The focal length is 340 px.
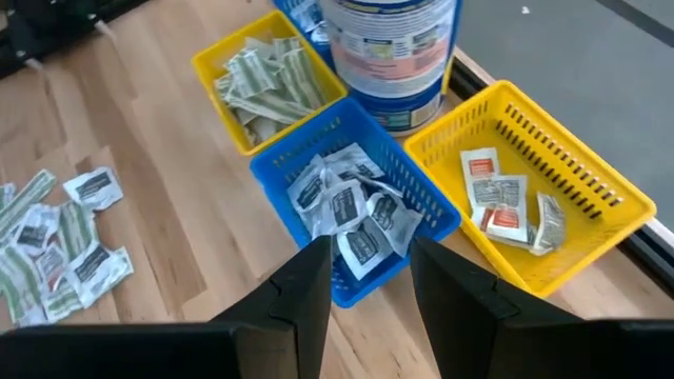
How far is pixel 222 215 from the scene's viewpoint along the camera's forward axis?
350 mm

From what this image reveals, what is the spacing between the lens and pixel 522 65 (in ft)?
4.565

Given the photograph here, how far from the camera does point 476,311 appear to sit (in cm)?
6.4

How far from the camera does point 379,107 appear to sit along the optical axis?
0.307m

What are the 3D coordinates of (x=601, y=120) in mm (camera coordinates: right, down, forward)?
(956, -254, 1241)

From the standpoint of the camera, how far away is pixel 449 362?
7.7 cm

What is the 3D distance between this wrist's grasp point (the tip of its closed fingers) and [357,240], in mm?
175

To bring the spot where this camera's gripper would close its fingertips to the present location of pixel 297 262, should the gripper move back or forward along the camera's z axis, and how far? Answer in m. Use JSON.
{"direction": "back", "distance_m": 0.026}

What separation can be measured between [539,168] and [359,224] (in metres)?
0.173

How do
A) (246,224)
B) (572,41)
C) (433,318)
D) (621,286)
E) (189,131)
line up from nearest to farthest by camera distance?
(433,318) < (621,286) < (246,224) < (189,131) < (572,41)

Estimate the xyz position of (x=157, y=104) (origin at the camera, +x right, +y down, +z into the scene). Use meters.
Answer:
(-0.234, -0.107, 0.426)

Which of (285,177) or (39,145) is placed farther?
(39,145)

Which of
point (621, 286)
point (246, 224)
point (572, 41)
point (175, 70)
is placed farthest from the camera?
point (572, 41)

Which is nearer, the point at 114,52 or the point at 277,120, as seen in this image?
the point at 277,120

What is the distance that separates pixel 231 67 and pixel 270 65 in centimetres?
4.1

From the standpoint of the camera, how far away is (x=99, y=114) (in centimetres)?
43.3

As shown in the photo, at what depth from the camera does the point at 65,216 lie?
0.375 meters

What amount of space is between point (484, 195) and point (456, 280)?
25.9 centimetres

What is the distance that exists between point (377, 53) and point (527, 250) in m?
0.203

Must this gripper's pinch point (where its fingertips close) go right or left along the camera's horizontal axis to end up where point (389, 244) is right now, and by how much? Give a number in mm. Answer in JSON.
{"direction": "right", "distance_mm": 29}

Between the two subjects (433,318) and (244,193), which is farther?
(244,193)

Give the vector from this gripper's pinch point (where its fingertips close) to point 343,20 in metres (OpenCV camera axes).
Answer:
(-0.010, -0.135, 0.125)

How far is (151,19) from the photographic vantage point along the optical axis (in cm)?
49.6

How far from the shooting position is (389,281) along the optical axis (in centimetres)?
29.9

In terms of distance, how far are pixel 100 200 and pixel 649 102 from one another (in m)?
1.680

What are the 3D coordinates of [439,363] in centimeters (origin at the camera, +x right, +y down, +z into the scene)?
(2.4, 4.3, 8.3)

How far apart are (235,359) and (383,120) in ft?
1.003
